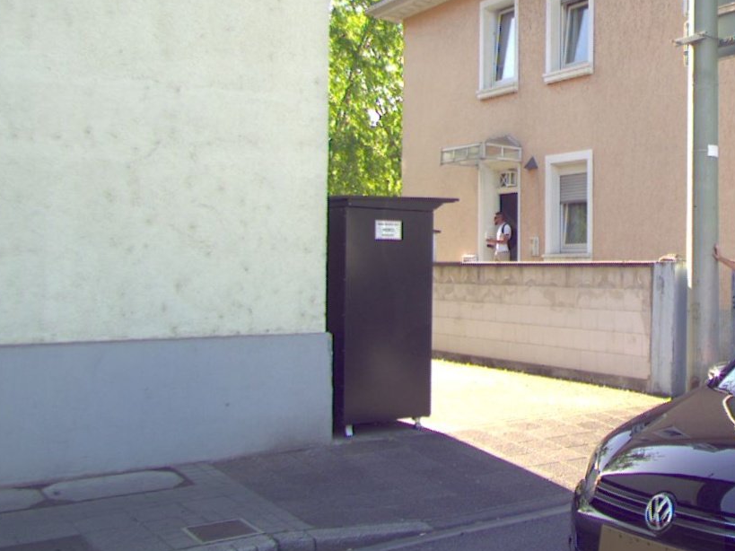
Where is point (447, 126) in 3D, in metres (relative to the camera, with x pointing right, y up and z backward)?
(1.76, 3.15, -19.63)

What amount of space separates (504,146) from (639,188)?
12.6 feet

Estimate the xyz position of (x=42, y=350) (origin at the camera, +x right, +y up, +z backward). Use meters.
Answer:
(-2.09, -0.47, -6.43)

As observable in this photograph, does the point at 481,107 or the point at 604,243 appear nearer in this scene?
the point at 604,243

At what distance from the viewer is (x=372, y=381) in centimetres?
765

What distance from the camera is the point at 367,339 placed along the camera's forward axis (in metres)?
7.66

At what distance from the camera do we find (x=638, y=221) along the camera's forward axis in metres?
14.5

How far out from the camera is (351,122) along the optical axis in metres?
29.0

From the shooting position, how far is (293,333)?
725 centimetres

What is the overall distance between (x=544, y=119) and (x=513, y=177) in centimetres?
175

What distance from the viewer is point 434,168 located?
65.8ft

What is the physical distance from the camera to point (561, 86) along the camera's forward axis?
1622 centimetres

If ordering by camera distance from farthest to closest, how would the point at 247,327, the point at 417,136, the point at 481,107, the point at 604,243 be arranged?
the point at 417,136 > the point at 481,107 > the point at 604,243 > the point at 247,327

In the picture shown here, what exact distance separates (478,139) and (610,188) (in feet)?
9.68

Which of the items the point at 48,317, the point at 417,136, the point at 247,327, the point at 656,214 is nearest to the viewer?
the point at 48,317

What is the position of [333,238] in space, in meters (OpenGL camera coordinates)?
(-0.26, 0.30, -7.74)

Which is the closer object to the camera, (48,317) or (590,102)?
(48,317)

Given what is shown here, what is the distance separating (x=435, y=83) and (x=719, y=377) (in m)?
16.3

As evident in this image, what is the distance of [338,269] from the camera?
7731 mm

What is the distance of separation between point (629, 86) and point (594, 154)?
1.34 meters

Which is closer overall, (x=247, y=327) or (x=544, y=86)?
(x=247, y=327)

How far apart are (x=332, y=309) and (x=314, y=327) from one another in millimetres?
369

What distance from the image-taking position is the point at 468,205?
18.9 meters
